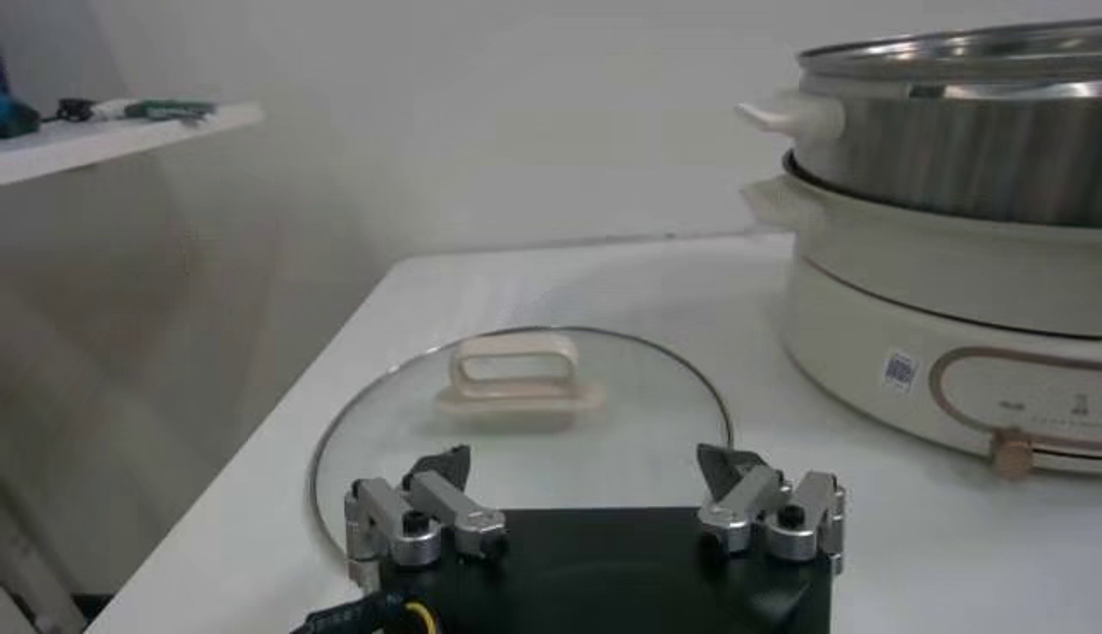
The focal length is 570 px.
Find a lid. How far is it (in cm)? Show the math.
Position in the image: (582, 412)
Edges: (316, 454), (720, 401)
Span in the image = √((720 − 316)² + (454 − 401)²) = 407 px
Actual span ≈ 28.9 cm
Distance from the camera = focal length × actual span / span in the image = 570 × 28.9 / 407 = 40.5 cm
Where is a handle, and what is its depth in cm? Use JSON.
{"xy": [801, 116], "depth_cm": 33.0}
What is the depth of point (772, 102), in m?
0.364
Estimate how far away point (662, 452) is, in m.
0.367
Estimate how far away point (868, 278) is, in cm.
33.6
